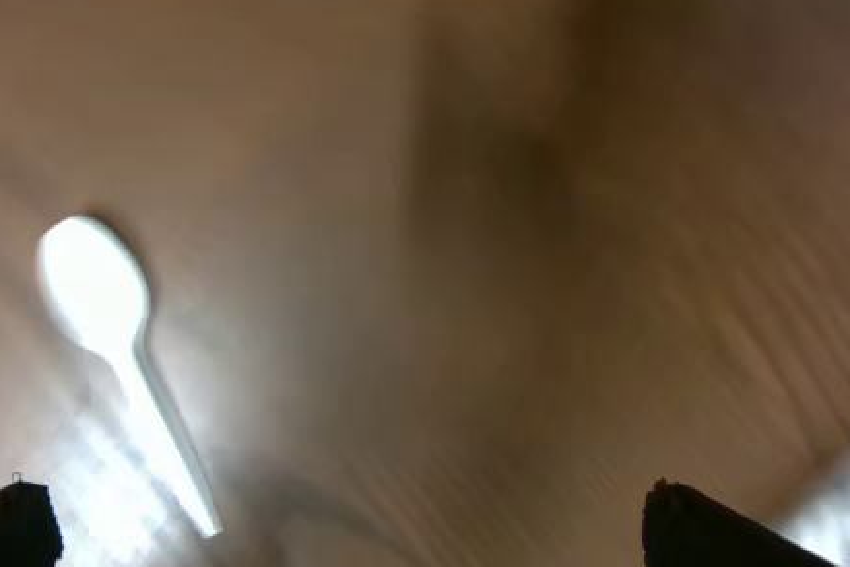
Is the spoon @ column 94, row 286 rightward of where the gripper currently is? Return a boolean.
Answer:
False
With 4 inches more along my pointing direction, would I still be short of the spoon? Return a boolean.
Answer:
True
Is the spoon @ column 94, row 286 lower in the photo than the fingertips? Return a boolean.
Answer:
False
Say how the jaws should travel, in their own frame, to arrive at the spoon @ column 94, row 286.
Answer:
Left by 4.6 inches, down by 2.1 inches, forward by 7.7 inches
